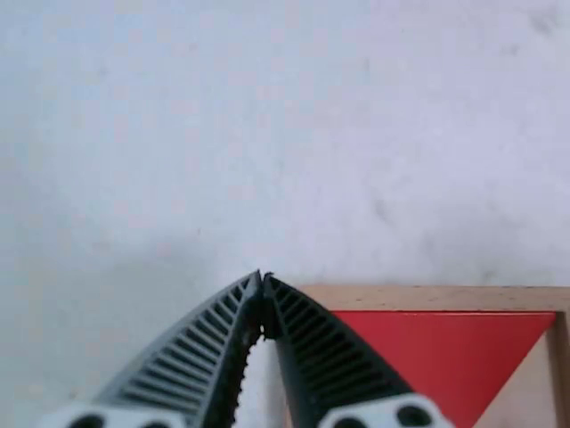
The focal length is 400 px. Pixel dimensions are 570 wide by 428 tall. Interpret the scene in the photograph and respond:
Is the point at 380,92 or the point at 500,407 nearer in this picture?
the point at 500,407

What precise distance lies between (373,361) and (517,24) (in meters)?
0.20

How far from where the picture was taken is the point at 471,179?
180 mm

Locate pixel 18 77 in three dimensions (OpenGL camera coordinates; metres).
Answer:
(-0.117, 0.061, -0.175)

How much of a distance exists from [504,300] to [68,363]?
0.17 meters

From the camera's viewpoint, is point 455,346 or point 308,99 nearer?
point 455,346

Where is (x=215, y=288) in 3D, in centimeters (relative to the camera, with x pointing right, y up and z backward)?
(-2.7, -2.8, -15.8)

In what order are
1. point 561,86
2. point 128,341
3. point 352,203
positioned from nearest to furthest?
point 128,341
point 352,203
point 561,86

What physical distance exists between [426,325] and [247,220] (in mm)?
83

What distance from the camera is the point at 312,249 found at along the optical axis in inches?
6.52

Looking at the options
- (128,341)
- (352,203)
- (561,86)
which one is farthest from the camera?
(561,86)

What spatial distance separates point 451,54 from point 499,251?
9.7 cm

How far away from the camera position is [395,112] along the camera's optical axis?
0.19 meters

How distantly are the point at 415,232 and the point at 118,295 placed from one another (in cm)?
12.3

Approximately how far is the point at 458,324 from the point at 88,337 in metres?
0.14

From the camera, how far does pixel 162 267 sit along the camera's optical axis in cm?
15.9

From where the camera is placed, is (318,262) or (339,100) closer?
(318,262)

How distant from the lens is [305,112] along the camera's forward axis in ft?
0.60

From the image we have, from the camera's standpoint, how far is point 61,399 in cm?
14.3

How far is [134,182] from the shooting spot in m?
0.17

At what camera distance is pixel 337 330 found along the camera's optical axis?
10.0cm

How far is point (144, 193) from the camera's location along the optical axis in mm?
166

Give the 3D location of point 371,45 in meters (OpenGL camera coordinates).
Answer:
(0.042, 0.083, -0.195)
